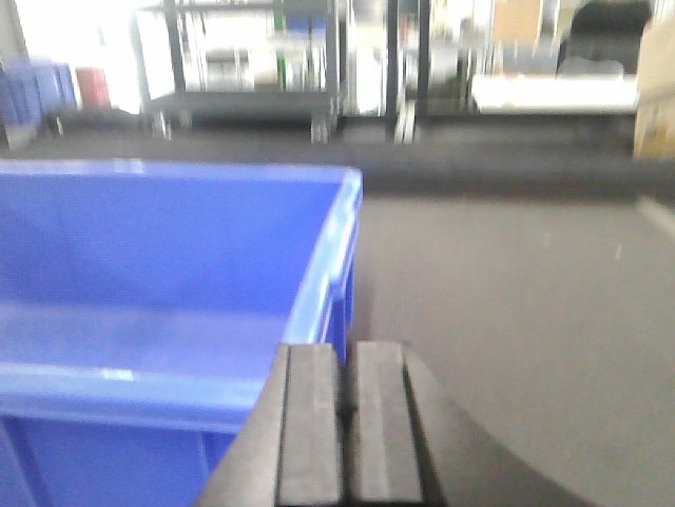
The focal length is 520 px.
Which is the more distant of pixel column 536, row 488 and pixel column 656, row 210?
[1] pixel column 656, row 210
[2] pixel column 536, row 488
[1] pixel column 656, row 210
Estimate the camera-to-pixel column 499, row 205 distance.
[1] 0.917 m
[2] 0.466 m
[1] 0.917 m
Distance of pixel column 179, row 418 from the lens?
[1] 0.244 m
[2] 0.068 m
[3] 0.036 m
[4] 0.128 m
[1] 0.244 m
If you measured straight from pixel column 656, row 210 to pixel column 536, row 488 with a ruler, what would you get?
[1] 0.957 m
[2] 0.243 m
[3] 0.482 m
[1] 0.957 m
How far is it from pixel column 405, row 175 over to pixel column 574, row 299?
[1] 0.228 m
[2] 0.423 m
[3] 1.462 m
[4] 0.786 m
[2] 0.423 m
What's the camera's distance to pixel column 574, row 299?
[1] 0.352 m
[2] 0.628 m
[2] 0.628 m
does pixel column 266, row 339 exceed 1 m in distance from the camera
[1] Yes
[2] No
[2] No
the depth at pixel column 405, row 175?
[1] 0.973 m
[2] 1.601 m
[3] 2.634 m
[1] 0.973 m
